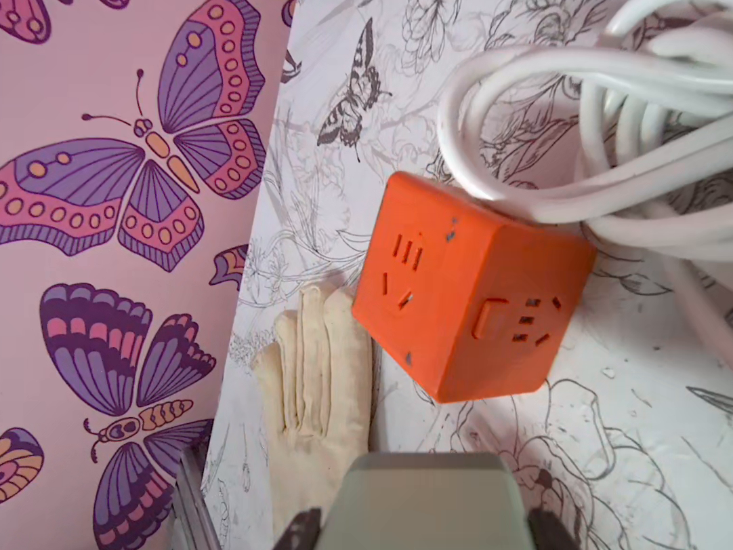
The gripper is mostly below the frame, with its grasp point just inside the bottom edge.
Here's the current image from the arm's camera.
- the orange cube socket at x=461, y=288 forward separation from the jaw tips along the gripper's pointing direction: 2.5 in
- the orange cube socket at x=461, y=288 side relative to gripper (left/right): right
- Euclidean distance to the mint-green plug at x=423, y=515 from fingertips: 0.6 in
